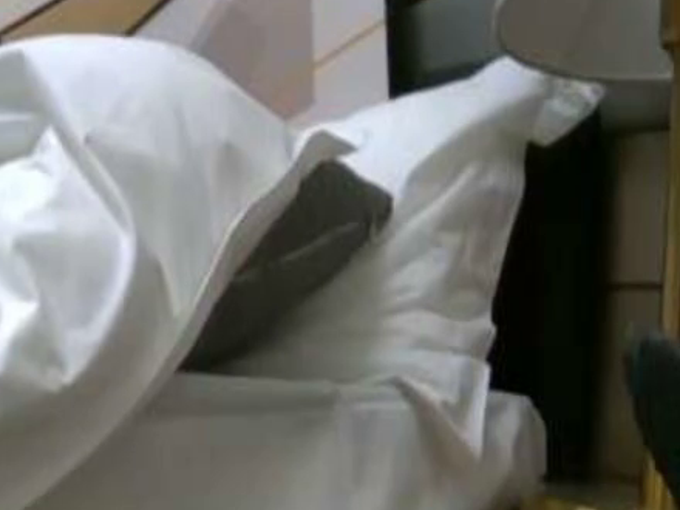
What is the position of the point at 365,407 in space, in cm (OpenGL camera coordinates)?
(1.7, -9.1, -59.2)

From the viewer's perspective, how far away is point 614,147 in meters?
0.864

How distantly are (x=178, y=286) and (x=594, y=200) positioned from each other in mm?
555

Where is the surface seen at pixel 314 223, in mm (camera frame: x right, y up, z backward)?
(-26, 20, -662)

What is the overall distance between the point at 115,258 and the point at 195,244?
64 mm

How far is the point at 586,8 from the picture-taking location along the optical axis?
749 millimetres

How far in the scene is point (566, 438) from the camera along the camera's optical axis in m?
0.829

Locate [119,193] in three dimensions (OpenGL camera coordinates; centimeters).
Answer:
(-13.4, 2.7, -44.2)

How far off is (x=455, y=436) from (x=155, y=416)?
0.285m

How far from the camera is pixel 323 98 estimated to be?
1.018 meters

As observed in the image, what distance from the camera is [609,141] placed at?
2.845ft

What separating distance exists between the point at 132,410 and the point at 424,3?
28.68 inches

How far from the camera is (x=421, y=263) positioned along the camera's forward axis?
741 mm

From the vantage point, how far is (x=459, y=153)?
791mm

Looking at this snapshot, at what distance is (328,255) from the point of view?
70.5cm

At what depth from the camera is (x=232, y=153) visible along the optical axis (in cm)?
52.8

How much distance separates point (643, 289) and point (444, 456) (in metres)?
0.316

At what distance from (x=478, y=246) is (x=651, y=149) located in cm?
20.6
